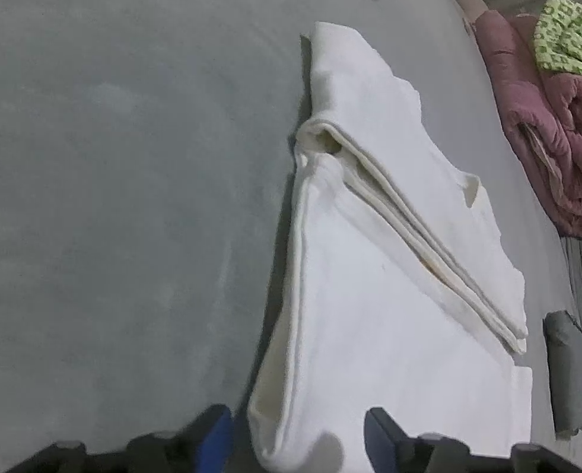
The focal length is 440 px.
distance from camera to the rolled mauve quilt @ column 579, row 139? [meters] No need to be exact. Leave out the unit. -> 0.92
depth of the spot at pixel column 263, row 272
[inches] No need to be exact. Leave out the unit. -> 6
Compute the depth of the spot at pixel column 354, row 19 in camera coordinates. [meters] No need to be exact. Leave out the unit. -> 0.35
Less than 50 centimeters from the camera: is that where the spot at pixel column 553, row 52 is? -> no
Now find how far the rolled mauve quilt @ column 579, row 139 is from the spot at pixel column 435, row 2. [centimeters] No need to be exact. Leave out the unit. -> 48
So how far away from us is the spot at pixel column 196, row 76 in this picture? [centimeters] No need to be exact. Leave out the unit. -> 17
